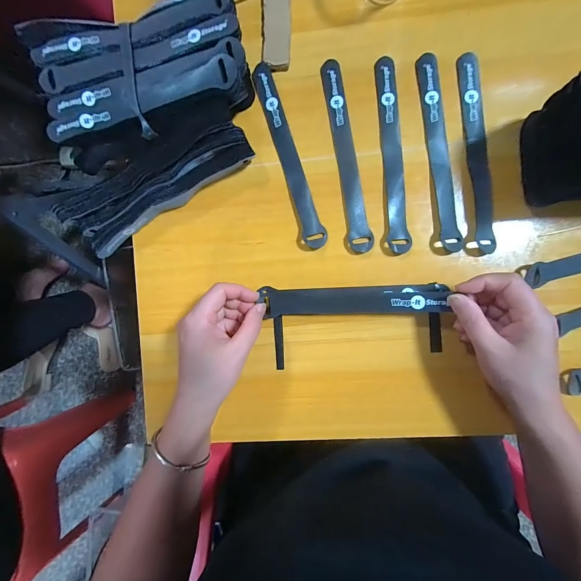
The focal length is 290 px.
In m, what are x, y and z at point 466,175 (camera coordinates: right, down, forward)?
(0.179, -0.117, 0.296)

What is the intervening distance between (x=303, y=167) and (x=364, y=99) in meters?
0.097

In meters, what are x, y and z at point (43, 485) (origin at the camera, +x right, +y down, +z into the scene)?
(-0.517, 0.408, 0.608)

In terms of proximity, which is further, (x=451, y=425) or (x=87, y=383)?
(x=87, y=383)

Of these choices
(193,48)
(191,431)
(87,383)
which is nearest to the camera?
(191,431)

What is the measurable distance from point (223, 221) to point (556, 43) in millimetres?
378

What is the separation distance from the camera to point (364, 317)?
30.8 centimetres

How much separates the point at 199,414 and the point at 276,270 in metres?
0.156

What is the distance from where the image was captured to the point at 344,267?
30.8cm

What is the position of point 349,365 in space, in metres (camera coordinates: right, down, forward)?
(0.063, 0.080, 0.311)

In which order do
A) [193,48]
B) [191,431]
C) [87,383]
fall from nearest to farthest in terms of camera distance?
[191,431]
[193,48]
[87,383]

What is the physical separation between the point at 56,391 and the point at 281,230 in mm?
978

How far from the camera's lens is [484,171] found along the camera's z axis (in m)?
0.295

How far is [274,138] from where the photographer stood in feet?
1.044

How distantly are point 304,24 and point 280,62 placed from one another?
0.055 meters

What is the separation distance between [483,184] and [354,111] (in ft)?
0.504

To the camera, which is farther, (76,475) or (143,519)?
(76,475)

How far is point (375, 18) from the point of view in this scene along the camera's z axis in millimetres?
320

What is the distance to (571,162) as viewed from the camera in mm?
236

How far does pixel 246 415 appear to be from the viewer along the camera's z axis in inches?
12.08

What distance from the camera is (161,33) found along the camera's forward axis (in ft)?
0.960

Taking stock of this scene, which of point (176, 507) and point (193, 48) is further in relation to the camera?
point (193, 48)

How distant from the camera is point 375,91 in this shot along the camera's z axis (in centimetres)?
31.2
